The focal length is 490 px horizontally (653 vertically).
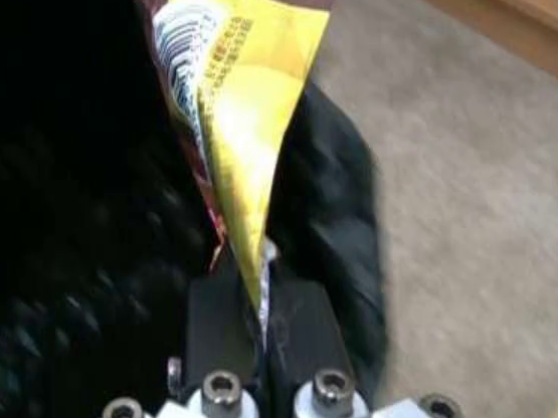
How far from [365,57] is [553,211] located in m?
0.325

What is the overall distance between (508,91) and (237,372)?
2.690 ft

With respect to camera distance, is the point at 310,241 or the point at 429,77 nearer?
the point at 310,241

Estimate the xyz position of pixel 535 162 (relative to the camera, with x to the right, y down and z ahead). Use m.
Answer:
(0.344, -0.044, 0.737)

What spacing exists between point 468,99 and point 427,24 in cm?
15.9

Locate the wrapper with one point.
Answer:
(240, 107)

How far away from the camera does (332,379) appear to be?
0.093m

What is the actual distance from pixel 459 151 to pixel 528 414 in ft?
0.997

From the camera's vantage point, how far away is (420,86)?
0.818m

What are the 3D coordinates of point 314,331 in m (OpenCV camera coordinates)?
(0.007, 0.020, 0.107)

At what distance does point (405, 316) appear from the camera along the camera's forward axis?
0.582m

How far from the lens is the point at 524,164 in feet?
2.407

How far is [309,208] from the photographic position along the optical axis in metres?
0.184

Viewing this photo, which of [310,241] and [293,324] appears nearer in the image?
[293,324]

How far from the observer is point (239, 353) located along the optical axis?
0.101 metres

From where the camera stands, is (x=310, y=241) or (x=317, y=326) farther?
(x=310, y=241)

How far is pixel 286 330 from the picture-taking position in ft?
0.350

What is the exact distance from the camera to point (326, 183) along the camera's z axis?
7.20 inches
